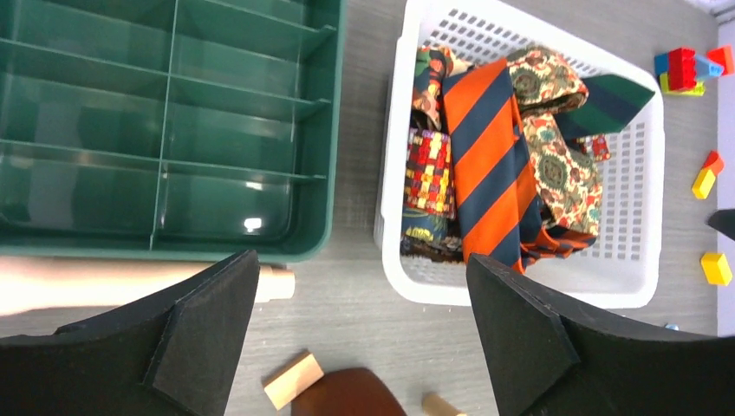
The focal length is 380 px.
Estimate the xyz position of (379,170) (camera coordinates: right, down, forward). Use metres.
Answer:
(0.012, -0.040, 0.393)

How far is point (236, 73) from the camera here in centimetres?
33.3

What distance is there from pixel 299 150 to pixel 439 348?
26.3 cm

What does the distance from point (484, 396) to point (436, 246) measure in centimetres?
23.8

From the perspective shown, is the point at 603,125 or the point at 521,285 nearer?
the point at 521,285

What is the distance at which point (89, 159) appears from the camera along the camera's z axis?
0.263 m

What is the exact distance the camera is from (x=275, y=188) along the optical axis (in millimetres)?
347

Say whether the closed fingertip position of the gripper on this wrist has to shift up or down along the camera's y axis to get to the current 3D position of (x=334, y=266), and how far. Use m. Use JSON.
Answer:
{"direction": "down", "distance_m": 0.038}

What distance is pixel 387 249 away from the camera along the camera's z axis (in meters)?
0.278

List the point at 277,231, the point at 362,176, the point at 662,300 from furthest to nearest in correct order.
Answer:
1. the point at 662,300
2. the point at 362,176
3. the point at 277,231

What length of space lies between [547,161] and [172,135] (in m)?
0.363

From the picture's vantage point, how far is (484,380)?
442 millimetres

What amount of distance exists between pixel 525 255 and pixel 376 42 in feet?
0.865

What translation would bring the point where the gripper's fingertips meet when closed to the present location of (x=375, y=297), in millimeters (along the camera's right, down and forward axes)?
(12, 73, 237)

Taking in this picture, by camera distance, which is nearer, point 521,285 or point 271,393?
point 521,285

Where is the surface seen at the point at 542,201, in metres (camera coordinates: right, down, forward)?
(0.183, -0.008, 0.390)

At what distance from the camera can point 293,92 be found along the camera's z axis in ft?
1.169

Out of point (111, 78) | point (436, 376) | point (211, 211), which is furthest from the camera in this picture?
point (436, 376)

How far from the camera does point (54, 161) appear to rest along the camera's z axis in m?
0.276

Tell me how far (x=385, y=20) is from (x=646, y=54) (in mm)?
483

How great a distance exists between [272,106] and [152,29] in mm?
117

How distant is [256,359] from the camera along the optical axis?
0.335 metres

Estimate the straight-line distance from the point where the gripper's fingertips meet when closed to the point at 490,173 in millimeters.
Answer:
174

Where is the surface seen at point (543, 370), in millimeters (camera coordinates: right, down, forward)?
(40, 36, 83)

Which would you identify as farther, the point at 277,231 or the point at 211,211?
the point at 277,231

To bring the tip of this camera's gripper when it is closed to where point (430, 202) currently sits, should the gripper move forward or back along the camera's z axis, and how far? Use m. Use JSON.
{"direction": "forward", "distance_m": 0.136}

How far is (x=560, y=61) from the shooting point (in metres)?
0.347
